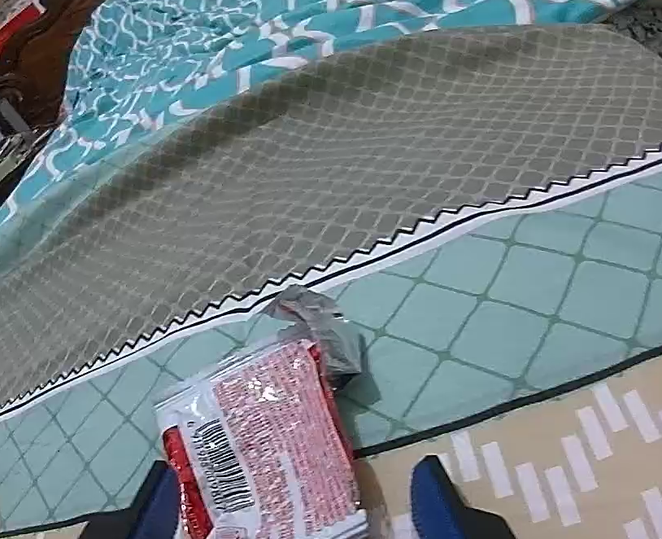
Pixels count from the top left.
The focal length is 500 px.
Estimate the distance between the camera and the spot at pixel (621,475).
About 10.1cm from the camera.
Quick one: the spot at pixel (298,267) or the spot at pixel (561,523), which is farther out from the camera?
the spot at pixel (298,267)
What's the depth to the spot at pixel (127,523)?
The spot at pixel (127,523) sits about 8.1cm away.
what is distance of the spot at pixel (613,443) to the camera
The depth is 10.8cm.
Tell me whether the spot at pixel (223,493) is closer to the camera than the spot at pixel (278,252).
yes
